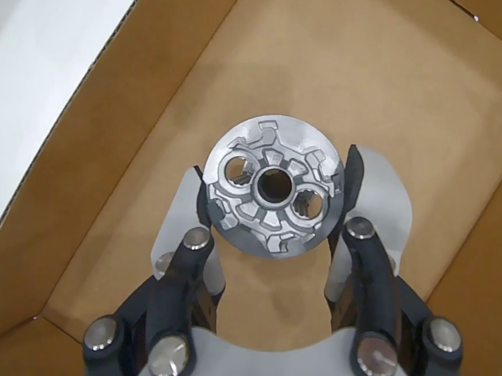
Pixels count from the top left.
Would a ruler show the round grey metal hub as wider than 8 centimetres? no
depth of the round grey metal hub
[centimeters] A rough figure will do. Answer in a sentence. The round grey metal hub sits about 11 centimetres away.
